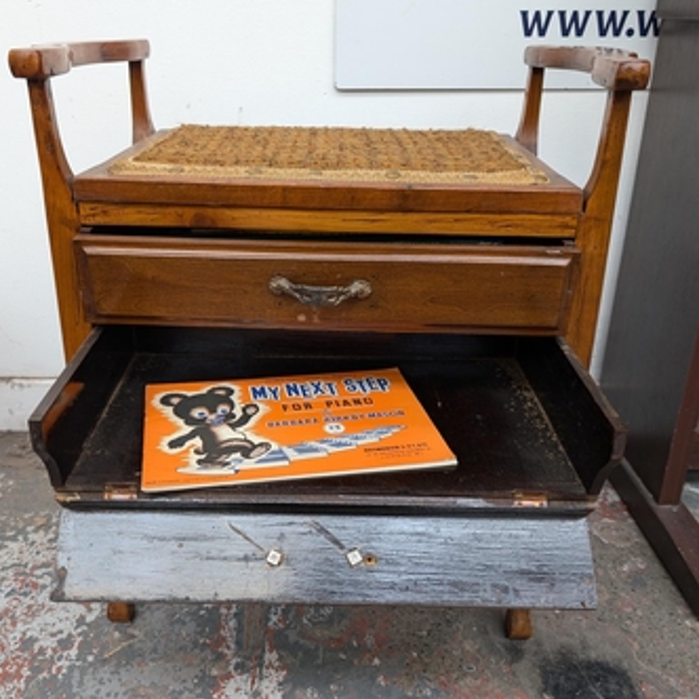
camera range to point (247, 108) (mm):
1179
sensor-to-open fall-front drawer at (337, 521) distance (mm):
768
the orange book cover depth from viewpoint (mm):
857
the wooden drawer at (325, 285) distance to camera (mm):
799
